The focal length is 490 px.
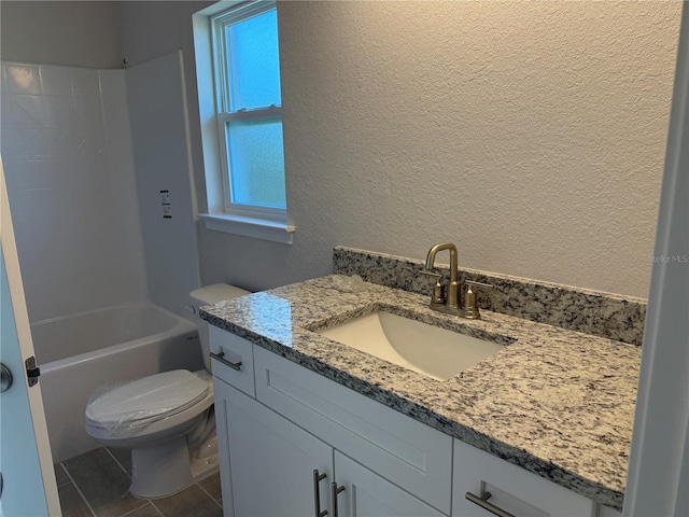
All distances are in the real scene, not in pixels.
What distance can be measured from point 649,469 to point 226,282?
2142 mm

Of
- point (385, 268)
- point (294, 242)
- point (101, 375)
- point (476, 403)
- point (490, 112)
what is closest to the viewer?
point (476, 403)

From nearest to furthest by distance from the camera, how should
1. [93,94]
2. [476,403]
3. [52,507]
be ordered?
[476,403], [52,507], [93,94]

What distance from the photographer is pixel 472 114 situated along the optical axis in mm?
1298

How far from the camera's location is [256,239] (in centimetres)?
215

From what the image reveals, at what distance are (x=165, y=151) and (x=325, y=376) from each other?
2.02m

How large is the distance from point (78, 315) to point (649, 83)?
3.08 meters

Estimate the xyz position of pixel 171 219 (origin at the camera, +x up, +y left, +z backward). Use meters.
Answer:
(0.22, 0.96, -2.74)

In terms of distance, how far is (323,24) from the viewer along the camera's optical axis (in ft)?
5.33

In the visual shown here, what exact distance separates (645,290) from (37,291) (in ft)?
9.82

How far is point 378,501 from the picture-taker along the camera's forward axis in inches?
39.9

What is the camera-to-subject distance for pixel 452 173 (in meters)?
1.37

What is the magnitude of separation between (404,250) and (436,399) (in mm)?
716

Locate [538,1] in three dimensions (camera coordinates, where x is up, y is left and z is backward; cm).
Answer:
(59, -45, -113)

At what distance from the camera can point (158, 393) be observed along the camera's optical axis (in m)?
1.90

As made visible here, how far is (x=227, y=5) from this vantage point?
2.09 metres

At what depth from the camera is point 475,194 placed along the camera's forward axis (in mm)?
1331

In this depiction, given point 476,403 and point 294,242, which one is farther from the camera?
point 294,242

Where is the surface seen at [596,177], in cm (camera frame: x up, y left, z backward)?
(18, -57, -111)

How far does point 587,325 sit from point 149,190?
2.50m

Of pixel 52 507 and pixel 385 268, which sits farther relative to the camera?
pixel 385 268

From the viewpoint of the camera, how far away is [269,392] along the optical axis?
1247mm

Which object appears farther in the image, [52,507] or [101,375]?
[101,375]
